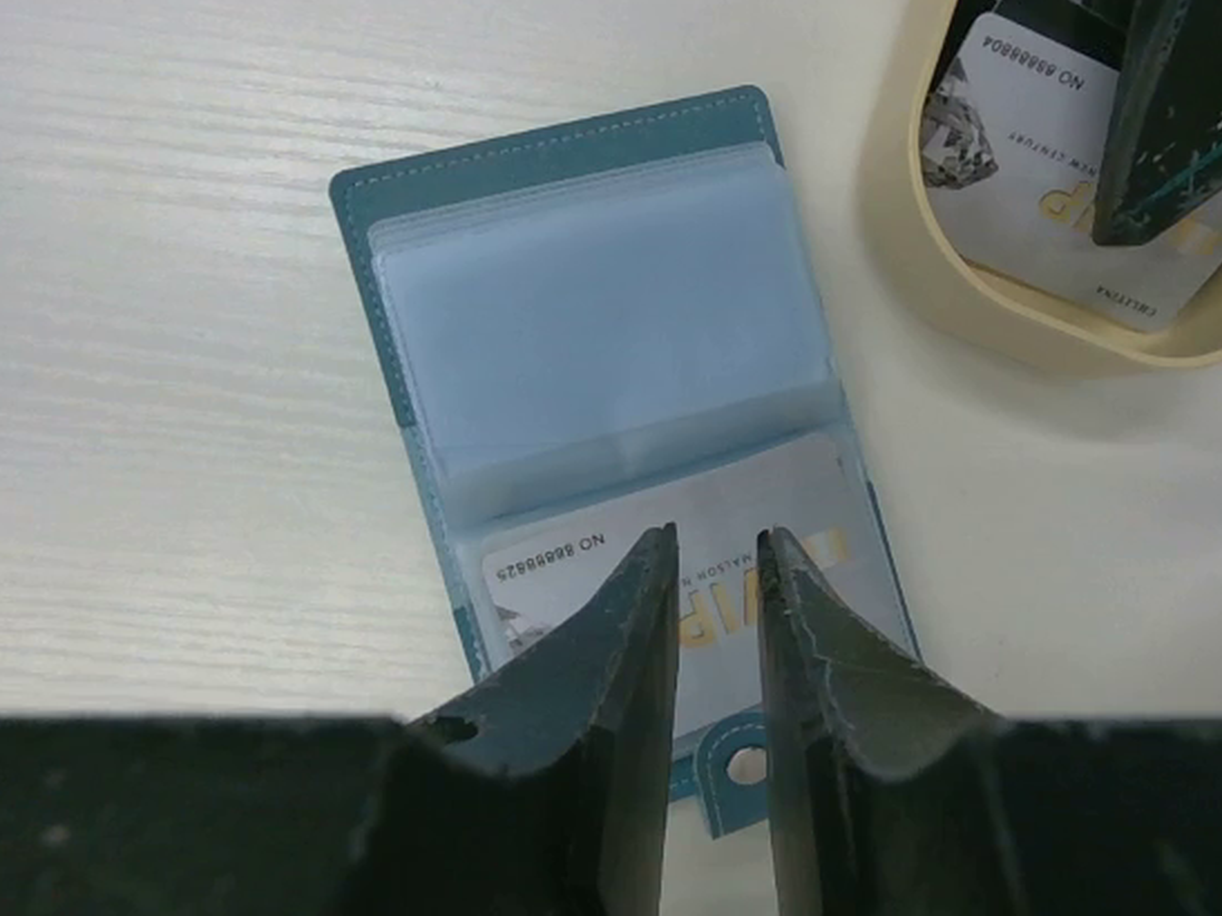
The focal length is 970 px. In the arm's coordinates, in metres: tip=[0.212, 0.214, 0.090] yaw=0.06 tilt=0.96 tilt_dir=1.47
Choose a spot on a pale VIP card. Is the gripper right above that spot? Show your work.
Pale VIP card: at (787, 488)
Where the gripper would land: (640, 527)
Gap right in the picture ≈ 0.033 m
Gap up in the picture ≈ 0.009 m
Picture right, in the arm's axes = (cos(yaw), sin(yaw)) = (cos(0.06), sin(0.06)) = (0.998, 0.060)
Picture up, in the arm's axes = (-sin(yaw), cos(yaw)) = (-0.060, 0.998)
Move = gap right × picture right + gap up × picture up = 0.033 × (0.998, 0.060) + 0.009 × (-0.060, 0.998) = (0.032, 0.011) m
Goal = tip + move = (0.212, 0.214) + (0.032, 0.011) = (0.244, 0.225) m
Length of the move = √(0.032² + 0.011²) = 0.034 m
Lined up (within 0.02 m)? 0.034 ≥ 0.02, so no
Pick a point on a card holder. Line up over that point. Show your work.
Card holder: at (581, 260)
Where the gripper would land: (640, 527)
Gap right in the picture ≈ -0.015 m
Gap up in the picture ≈ 0.060 m
Picture right, in the arm's axes = (cos(yaw), sin(yaw)) = (cos(0.06), sin(0.06)) = (0.998, 0.060)
Picture up, in the arm's axes = (-sin(yaw), cos(yaw)) = (-0.060, 0.998)
Move = gap right × picture right + gap up × picture up = -0.015 × (0.998, 0.060) + 0.060 × (-0.060, 0.998) = (-0.019, 0.059) m
Goal = tip + move = (0.212, 0.214) + (-0.019, 0.059) = (0.193, 0.273) m
Length of the move = √((-0.019)² + 0.059²) = 0.062 m
Lined up before moving (within 0.02 m)? 0.062 ≥ 0.02, so no
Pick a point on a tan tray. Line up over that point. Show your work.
Tan tray: at (997, 311)
Where the gripper would land: (640, 527)
Gap right in the picture ≈ 0.071 m
Gap up in the picture ≈ 0.047 m
Picture right, in the arm's axes = (cos(yaw), sin(yaw)) = (cos(0.06), sin(0.06)) = (0.998, 0.060)
Picture up, in the arm's axes = (-sin(yaw), cos(yaw)) = (-0.060, 0.998)
Move = gap right × picture right + gap up × picture up = 0.071 × (0.998, 0.060) + 0.047 × (-0.060, 0.998) = (0.068, 0.051) m
Goal = tip + move = (0.212, 0.214) + (0.068, 0.051) = (0.280, 0.265) m
Length of the move = √(0.068² + 0.051²) = 0.085 m
Lined up before moving (within 0.02 m)? 0.085 ≥ 0.02, so no
